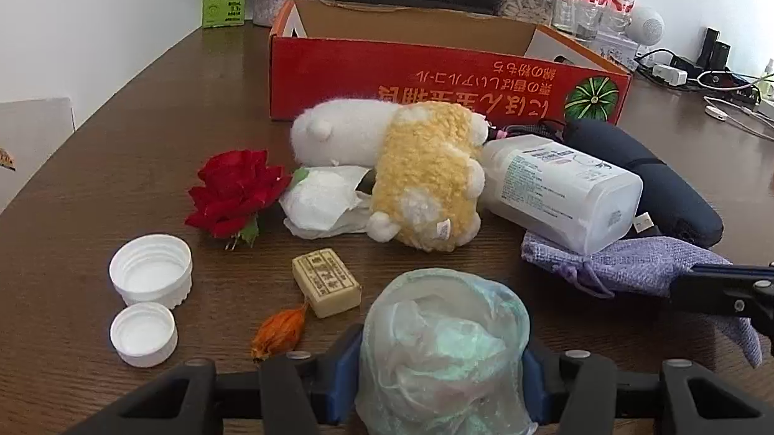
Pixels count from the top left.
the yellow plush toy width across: 6 cm
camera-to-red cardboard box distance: 39 cm
